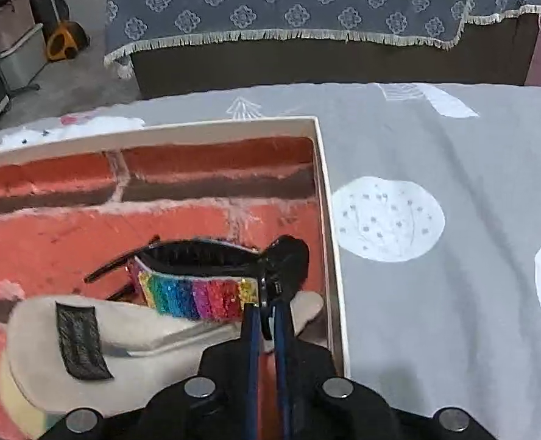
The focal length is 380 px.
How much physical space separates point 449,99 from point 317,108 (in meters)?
0.104

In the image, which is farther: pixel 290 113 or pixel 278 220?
pixel 290 113

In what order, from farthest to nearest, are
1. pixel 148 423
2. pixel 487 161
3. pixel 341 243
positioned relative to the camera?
pixel 487 161 > pixel 341 243 > pixel 148 423

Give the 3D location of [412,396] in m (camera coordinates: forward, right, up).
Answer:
(0.123, 0.054, -0.066)

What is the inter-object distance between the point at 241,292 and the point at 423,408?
0.266 feet

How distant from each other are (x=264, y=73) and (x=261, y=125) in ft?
3.789

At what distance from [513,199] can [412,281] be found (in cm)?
8.6

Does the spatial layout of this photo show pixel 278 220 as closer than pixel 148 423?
No

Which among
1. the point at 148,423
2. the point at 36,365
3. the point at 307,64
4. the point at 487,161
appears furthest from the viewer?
the point at 307,64

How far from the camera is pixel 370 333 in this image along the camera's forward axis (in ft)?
0.470

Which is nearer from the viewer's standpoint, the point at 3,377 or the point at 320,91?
the point at 3,377

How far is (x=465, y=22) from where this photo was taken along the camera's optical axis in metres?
1.120

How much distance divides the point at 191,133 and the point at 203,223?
5.1 centimetres

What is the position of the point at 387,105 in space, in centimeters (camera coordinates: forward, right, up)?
(24.8, 8.3, 8.0)

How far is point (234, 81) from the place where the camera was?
49.88 inches

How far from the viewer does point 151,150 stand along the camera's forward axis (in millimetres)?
209

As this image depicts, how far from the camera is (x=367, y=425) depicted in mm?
60

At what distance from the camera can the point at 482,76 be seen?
51.50 inches

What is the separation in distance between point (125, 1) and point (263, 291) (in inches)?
47.65

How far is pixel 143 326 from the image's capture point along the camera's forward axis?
13.1 centimetres

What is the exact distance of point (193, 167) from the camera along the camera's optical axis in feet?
0.701

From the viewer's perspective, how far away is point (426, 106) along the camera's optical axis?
0.243 meters

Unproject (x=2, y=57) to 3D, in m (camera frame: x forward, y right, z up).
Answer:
(1.882, -1.789, 1.099)
